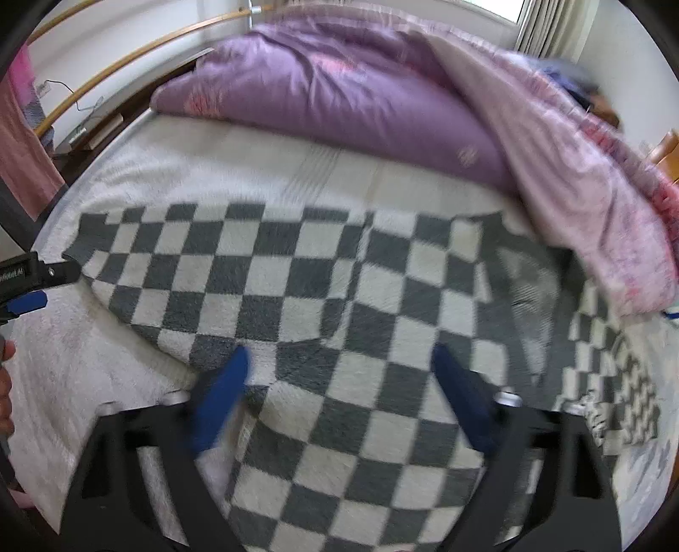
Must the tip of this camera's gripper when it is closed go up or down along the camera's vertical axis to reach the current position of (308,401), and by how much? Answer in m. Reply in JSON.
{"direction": "down", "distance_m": 0.080}

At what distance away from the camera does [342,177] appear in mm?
373

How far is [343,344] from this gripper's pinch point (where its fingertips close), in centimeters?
12.9

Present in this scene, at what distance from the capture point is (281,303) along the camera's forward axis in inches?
10.62

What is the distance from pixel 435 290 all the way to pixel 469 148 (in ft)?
0.863

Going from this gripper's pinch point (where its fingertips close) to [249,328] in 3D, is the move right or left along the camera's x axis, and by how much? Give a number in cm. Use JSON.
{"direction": "left", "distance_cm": 9.3}

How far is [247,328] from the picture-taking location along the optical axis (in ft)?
0.828

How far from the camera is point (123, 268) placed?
0.264 metres

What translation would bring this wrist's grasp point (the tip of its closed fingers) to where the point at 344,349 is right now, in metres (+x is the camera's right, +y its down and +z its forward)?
(0.004, 0.035, 0.123)

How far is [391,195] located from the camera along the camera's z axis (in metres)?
0.366

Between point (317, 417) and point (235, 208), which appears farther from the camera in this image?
point (235, 208)

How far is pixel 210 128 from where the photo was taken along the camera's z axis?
41.1cm

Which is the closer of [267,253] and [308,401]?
[308,401]

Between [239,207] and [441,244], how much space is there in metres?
0.273

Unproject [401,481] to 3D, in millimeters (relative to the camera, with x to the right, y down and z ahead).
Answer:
(60, 198, 191)

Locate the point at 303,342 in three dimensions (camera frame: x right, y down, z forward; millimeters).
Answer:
(-36, 65, 251)

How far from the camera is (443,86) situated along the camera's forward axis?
1.334 feet

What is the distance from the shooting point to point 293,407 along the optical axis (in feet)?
0.719

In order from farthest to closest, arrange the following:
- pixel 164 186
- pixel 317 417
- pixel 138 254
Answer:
pixel 164 186, pixel 138 254, pixel 317 417

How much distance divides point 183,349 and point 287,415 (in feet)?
0.420

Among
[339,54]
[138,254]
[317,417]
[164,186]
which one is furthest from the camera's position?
[339,54]

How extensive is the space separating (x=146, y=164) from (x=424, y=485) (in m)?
0.632

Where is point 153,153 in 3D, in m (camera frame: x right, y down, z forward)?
(-0.359, -0.238, 0.369)

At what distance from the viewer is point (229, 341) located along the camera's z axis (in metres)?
0.242

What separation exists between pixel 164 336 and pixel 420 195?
0.391 metres

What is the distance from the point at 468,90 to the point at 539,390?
0.517 m
